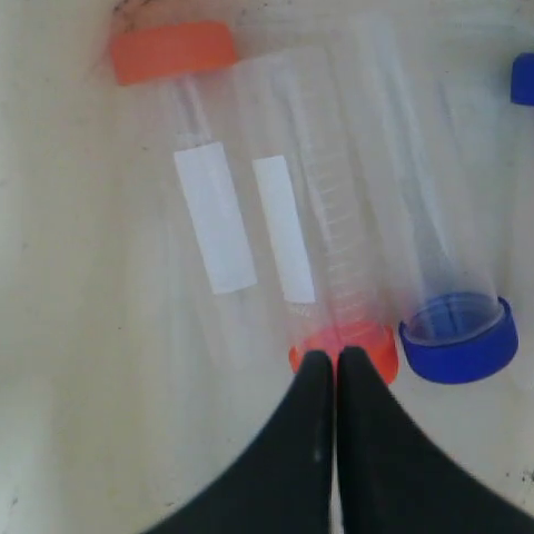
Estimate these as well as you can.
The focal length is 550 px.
How much more forward travel do the fingers need to be level with the orange cap at [148, 55]?

5.6 centimeters in the pointing direction.

With depth held fixed, what translation aligns the gripper with the orange cap at [148, 55]?

Shift it 4.8 centimeters to the left and 6.8 centimeters up.

